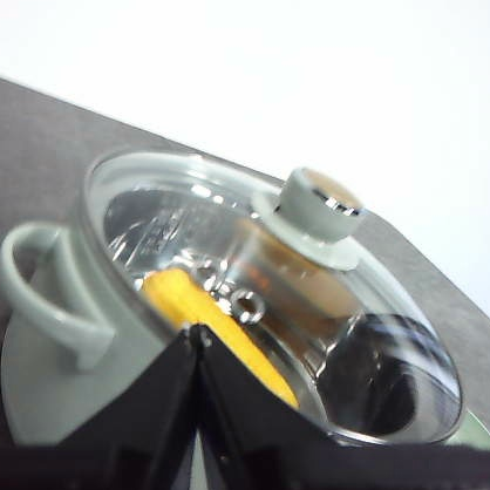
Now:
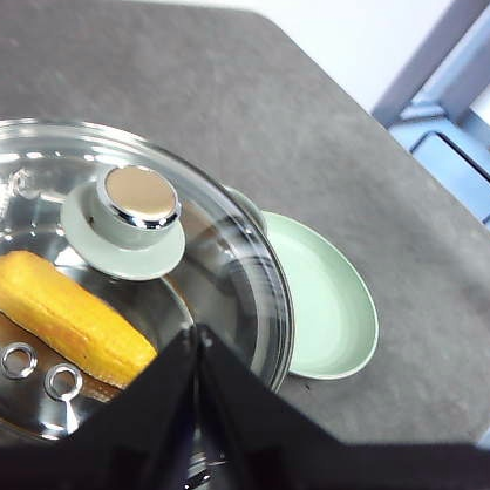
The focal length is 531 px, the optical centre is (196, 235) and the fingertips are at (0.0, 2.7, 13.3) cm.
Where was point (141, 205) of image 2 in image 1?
[332, 191]
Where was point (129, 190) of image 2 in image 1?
[322, 181]
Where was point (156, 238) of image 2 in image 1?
[339, 229]
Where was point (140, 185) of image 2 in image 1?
[329, 184]
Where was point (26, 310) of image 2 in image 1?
[176, 315]
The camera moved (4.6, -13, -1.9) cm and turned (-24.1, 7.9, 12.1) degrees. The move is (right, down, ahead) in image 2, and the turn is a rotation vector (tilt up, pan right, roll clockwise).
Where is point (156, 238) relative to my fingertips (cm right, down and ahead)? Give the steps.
Match in image 1: (339, 229)
Lens distortion: small
Without the rotation = (339, 229) rotated by (24.1, -7.9, -12.1) degrees = (244, -31)
Parallax in y = -31 - 238 = -269 px
Pixels from centre = -31 - 235 = -266 px
Depth = (focal length * move down - pixels from centre * move ahead) / parallax = (531 * (-13) - (-266) * (-1.9)) / (-269) = (-6903 - 505.4) / (-269) = -7408.4 / (-269) = 27.5 cm
Right of the camera = (x - centre x) * depth / focal length = (156 - 196) * 27.5 / 531 = -2.1 cm
Down from the camera = (y - centre y) * depth / focal length = (238 - 235) * 27.5 / 531 = 0.2 cm
Offset = (right, down, depth) - fingertips = (-2.1, 0.2, 27.5) - (0.0, 2.7, 13.3) = (-2.1, -2.5, 14.2) cm
Would the fingertips close on that exact spot? no
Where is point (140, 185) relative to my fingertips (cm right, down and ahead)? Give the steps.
Match in image 1: (329, 184)
Lens distortion: small
Without the rotation = (329, 184) rotated by (24.1, -7.9, -12.1) degrees = (226, -85)
Parallax in y = -85 - 185 = -270 px
Pixels from centre = -85 - 235 = -320 px
Depth = (focal length * move down - pixels from centre * move ahead) / parallax = (531 * (-13) - (-320) * (-1.9)) / (-270) = (-6903 - 608) / (-270) = -7511 / (-270) = 27.8 cm
Right of the camera = (x - centre x) * depth / focal length = (140 - 196) * 27.8 / 531 = -2.9 cm
Down from the camera = (y - centre y) * depth / focal length = (185 - 235) * 27.8 / 531 = -2.6 cm
Offset = (right, down, depth) - fingertips = (-2.9, -2.6, 27.8) - (0.0, 2.7, 13.3) = (-2.9, -5.3, 14.5) cm
Would the fingertips close on that exact spot? no
